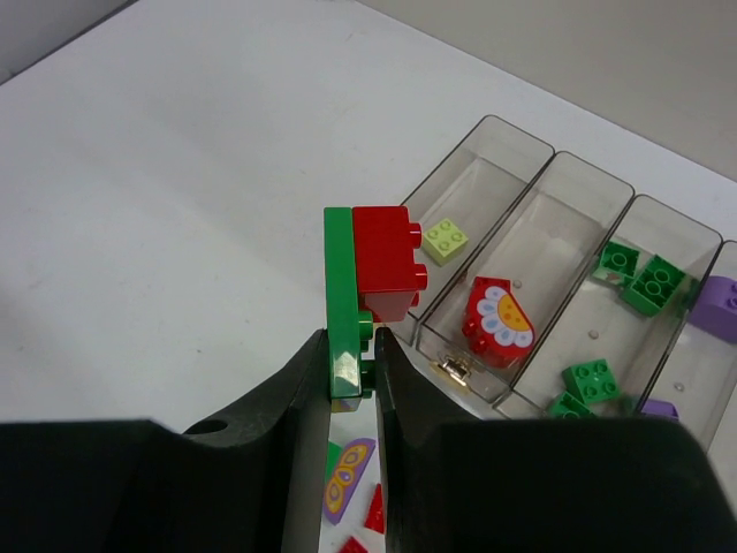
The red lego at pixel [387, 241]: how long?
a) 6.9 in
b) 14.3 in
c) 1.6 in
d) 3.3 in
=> c)
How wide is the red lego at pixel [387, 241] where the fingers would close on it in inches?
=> 0.7 in
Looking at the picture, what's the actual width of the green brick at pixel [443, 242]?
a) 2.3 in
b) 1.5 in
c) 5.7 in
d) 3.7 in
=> b)
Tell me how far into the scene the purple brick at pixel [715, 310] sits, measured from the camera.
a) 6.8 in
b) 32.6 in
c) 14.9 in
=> c)
